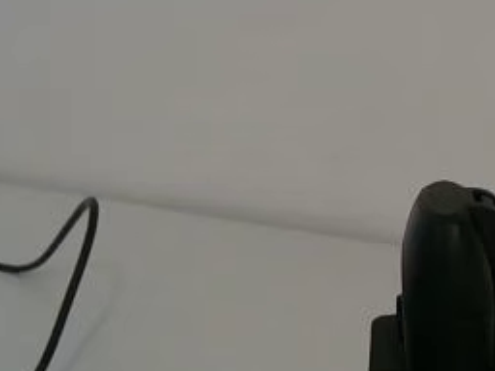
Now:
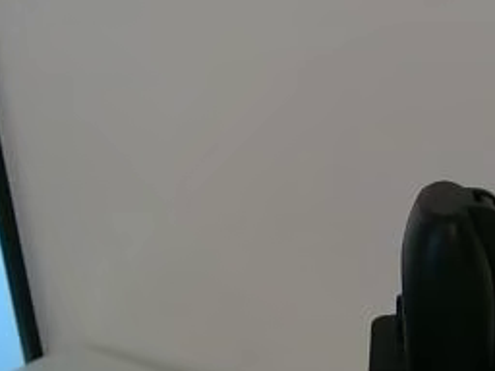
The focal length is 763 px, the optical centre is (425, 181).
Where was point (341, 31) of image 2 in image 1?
out of view
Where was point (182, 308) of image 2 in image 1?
out of view
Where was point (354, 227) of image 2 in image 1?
out of view
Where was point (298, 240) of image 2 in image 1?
out of view
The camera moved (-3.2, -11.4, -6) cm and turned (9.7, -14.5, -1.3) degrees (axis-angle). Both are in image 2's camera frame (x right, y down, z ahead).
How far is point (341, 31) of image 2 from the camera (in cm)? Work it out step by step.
In image 1: out of view, so can't triangulate
Depth by eye ≈ 59.0 cm
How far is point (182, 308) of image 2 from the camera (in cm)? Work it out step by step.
In image 1: out of view, so can't triangulate
Depth by eye ≈ 77.4 cm
